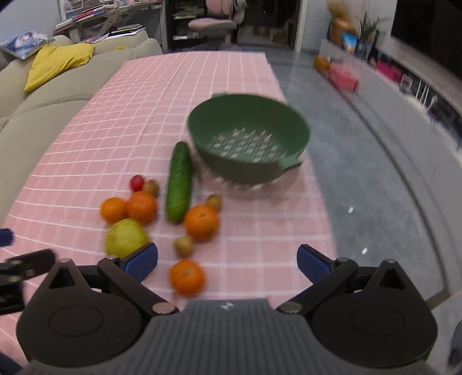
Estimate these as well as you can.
Does nudging the green colander toward the left edge of the picture mean closing in on the red tomato at (137, 181) sideways?
[1] yes
[2] no
1
With x counting up from the image's left edge, would assigning the green colander's x to the red tomato at (137, 181) by mistake give an x that is too small or too large?
[1] too small
[2] too large
2
